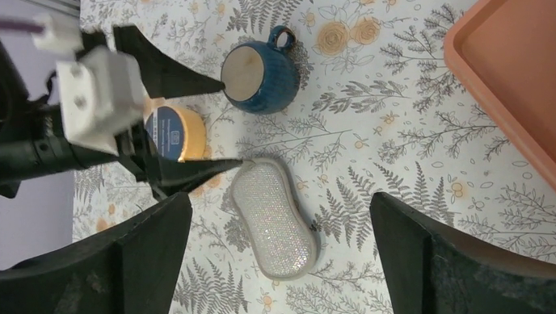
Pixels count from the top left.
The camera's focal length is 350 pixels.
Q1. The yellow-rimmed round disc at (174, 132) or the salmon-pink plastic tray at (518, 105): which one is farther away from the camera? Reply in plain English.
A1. The yellow-rimmed round disc is more distant.

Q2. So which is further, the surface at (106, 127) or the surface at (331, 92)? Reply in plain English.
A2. Looks like the surface at (331, 92).

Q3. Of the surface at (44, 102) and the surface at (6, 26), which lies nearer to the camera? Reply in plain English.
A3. The surface at (6, 26) is nearer.

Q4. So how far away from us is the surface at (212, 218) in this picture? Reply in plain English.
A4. About 51 cm from the camera.

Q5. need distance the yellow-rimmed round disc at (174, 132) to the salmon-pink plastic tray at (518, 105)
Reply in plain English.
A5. 41 cm or so.

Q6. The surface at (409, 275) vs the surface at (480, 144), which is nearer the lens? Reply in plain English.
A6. The surface at (409, 275) is closest.

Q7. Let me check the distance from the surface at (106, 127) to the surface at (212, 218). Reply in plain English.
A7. They're about 30 cm apart.

